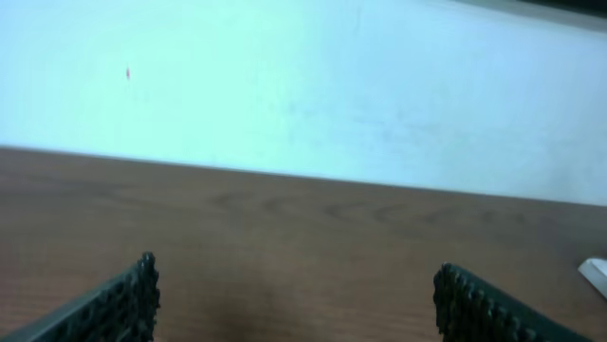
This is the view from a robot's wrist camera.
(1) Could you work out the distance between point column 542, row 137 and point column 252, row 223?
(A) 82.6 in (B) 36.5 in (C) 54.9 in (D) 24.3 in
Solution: (D)
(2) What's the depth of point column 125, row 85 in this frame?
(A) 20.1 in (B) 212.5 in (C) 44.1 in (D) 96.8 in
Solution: (A)
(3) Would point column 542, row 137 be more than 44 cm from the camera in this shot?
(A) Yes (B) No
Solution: (A)
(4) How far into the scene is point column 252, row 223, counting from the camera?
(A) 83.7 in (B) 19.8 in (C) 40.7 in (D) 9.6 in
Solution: (B)
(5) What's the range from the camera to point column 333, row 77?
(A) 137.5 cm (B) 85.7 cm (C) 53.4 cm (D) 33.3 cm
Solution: (C)
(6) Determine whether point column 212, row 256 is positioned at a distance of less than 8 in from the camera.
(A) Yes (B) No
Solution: (B)
